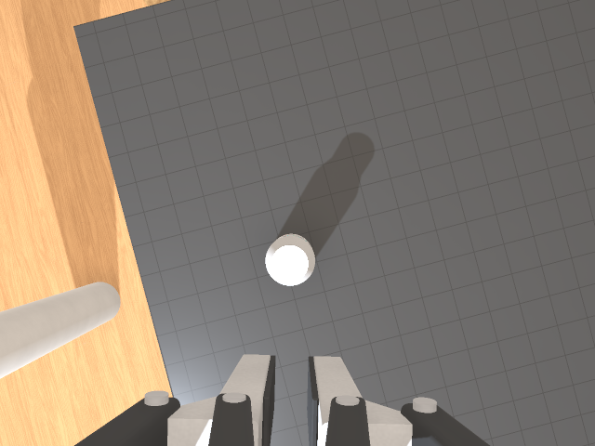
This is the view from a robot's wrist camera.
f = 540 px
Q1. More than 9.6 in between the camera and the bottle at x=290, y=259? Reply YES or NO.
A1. YES

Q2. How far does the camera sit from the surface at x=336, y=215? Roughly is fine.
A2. 21 in

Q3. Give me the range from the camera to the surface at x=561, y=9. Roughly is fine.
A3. 21 in

